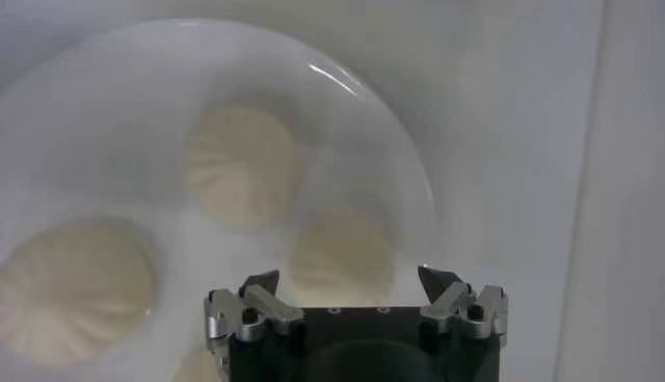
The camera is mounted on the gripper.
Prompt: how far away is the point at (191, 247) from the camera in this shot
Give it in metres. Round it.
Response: 0.24 metres.

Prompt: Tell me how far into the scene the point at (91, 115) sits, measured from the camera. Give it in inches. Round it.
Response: 8 inches.

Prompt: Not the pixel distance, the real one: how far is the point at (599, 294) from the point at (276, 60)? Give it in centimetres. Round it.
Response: 35 centimetres.

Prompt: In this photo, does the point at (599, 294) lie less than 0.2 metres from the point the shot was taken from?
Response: No.

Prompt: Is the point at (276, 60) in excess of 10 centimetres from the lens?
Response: Yes.

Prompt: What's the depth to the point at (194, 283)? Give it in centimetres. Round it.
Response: 24 centimetres.

